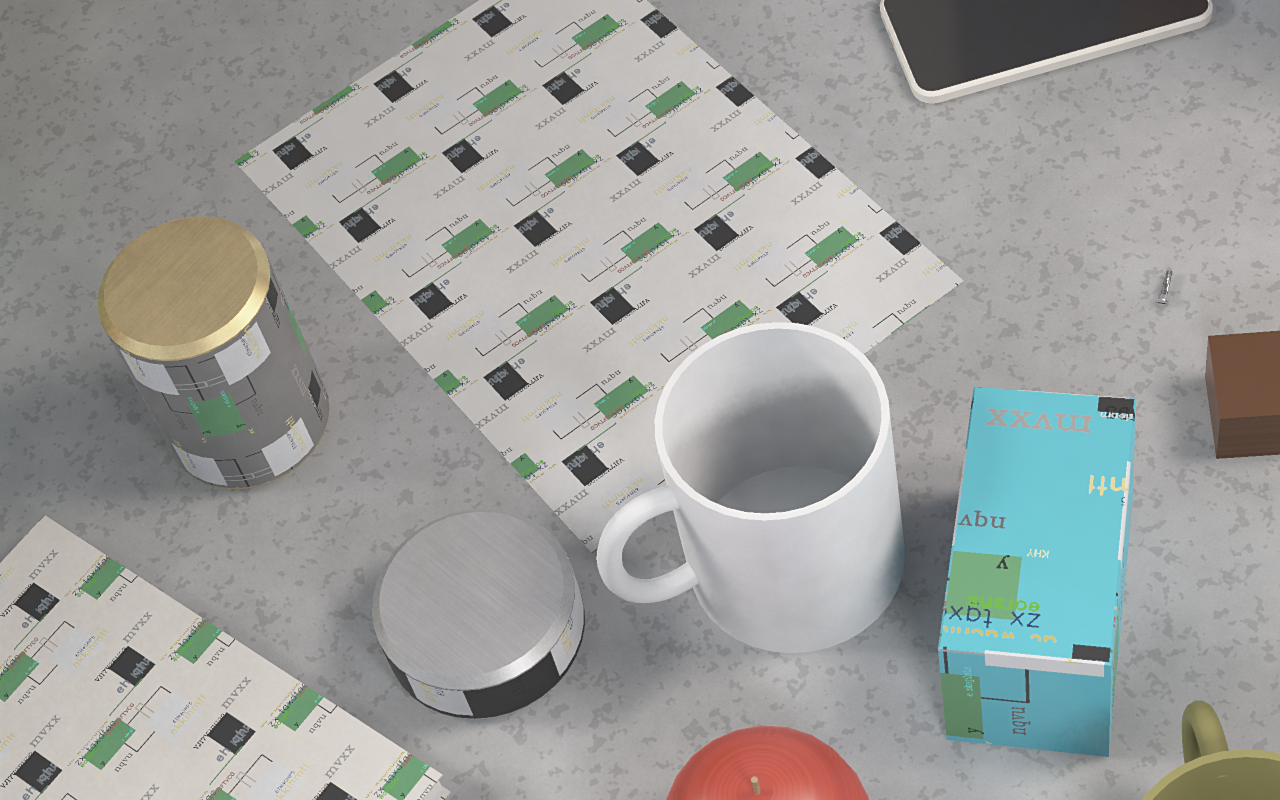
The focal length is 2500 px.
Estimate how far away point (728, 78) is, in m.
1.206
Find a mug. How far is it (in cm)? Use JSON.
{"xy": [773, 455], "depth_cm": 106.5}
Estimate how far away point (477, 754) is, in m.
1.024
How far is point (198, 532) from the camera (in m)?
1.104
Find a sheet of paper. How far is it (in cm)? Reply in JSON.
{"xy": [581, 228], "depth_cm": 116.8}
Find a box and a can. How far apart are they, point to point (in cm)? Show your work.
Box: pixel (1038, 571), depth ≈ 94.4 cm
Can: pixel (215, 351), depth ≈ 102.7 cm
Gap in the image plane ≈ 33.6 cm
Depth gap = 102.7 − 94.4 = 8.3 cm
Total distance = √(gap in the image plane² + depth gap²) = √(33.6² + 8.3²) = 34.6 cm
